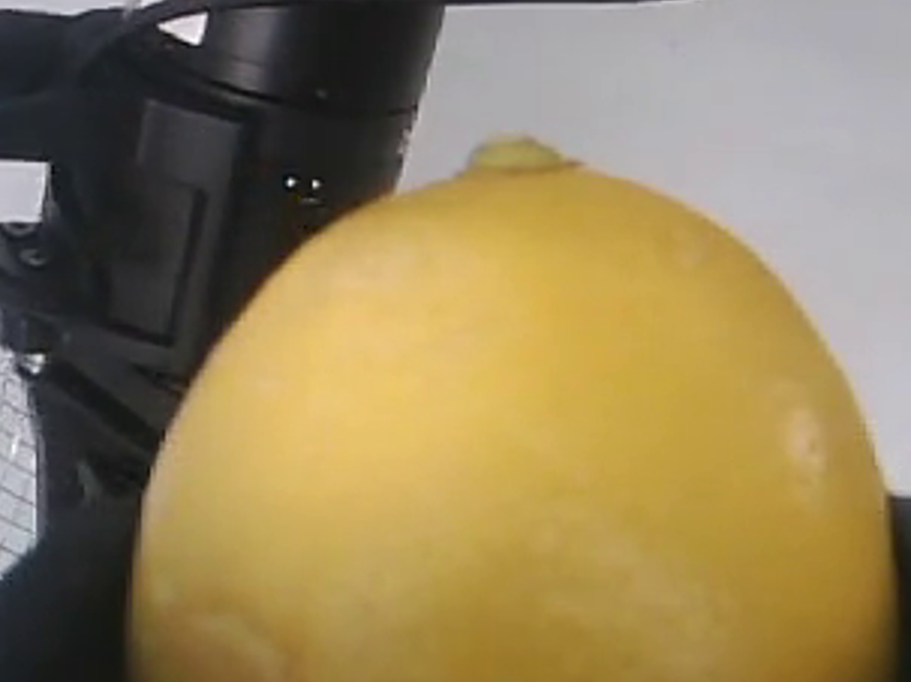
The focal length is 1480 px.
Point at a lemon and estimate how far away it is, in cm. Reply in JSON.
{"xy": [512, 575], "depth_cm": 9.2}
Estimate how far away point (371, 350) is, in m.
0.10
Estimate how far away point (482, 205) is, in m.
0.11
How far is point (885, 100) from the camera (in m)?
0.59
